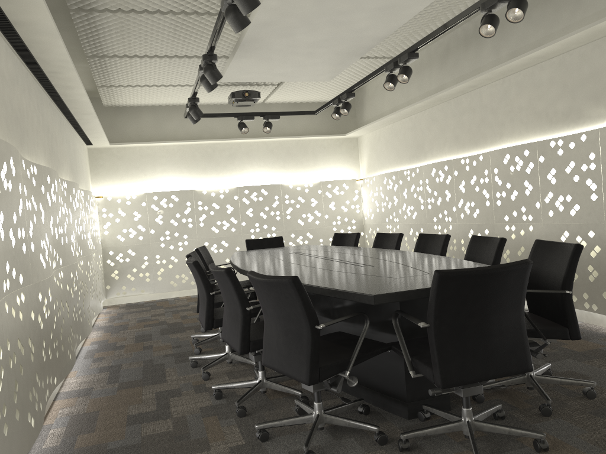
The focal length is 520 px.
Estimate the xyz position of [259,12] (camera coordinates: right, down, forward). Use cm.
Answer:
(-25, -122, 298)

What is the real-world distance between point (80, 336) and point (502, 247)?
324 centimetres

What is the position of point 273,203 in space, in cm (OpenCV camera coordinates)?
(-41, -32, 721)

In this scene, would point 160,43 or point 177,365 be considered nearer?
point 177,365

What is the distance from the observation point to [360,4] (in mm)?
2980

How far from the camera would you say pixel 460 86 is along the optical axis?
187 inches

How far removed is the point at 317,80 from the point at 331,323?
10.0 feet

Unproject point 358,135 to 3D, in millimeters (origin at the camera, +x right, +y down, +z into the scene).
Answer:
(791, -1306, 7498)

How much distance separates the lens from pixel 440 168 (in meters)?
5.51

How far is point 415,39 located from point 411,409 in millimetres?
3526

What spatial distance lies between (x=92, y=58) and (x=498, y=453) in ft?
14.3

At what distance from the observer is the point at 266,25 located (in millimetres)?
3183

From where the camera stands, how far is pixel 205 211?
6951mm

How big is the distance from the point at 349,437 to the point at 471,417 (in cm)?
53

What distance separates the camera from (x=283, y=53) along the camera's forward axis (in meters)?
3.78

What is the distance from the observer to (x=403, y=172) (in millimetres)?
6330

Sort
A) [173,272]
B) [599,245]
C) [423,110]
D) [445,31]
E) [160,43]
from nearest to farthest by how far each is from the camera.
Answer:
[445,31] → [599,245] → [160,43] → [423,110] → [173,272]

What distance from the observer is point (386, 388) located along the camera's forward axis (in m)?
2.56

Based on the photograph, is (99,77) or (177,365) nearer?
(177,365)

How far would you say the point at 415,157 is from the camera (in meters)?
6.14

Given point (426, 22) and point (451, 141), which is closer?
point (426, 22)

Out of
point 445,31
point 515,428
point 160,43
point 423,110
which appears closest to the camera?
point 515,428

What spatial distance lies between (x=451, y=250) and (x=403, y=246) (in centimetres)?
107
